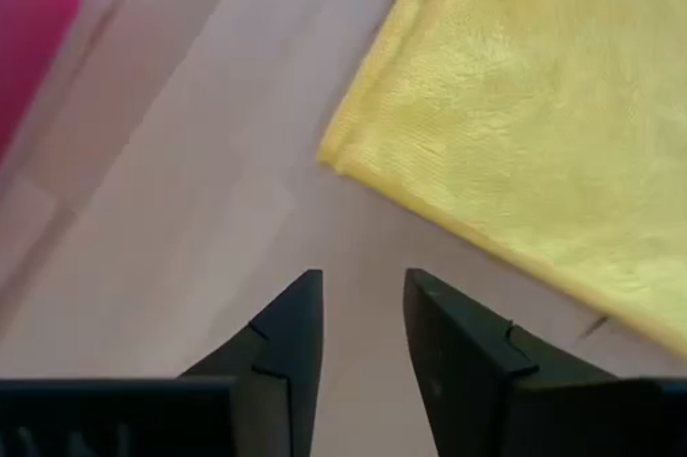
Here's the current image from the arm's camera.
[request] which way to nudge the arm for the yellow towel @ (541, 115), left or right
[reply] right
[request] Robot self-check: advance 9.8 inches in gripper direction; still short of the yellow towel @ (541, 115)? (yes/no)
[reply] no
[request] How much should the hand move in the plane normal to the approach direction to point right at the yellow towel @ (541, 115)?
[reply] right: 3.6 inches / up: 1.3 inches
